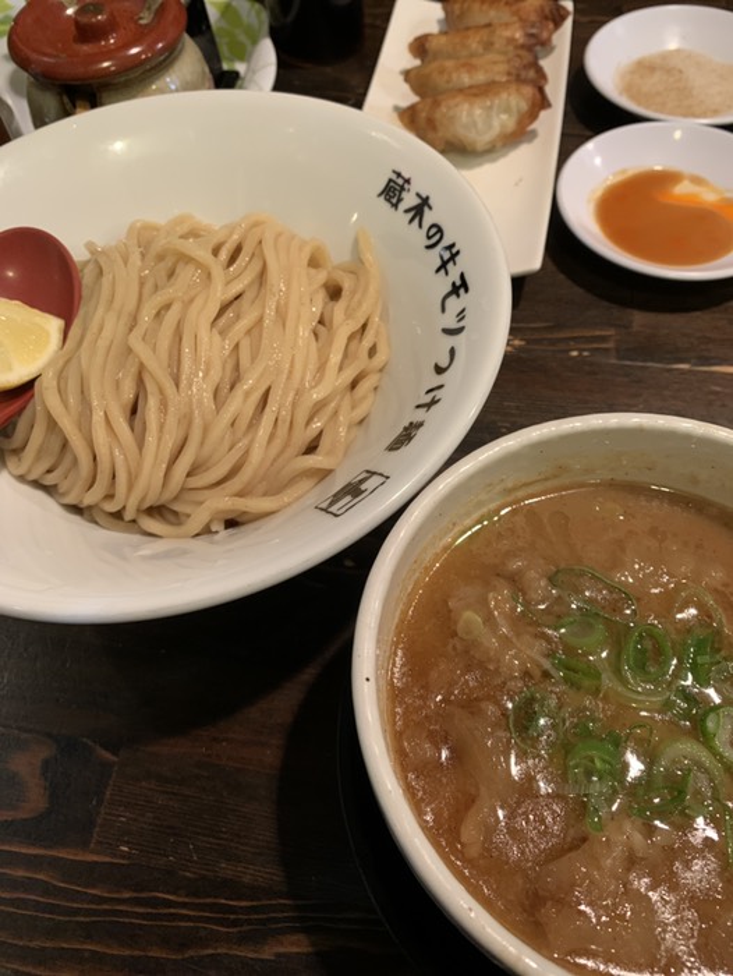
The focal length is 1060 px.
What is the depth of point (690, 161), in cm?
56.5
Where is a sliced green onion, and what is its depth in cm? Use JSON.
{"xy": [594, 591], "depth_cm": 33.0}
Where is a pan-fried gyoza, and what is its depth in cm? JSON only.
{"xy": [475, 116], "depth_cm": 56.3}
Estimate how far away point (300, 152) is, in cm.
44.9
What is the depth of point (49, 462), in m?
0.403
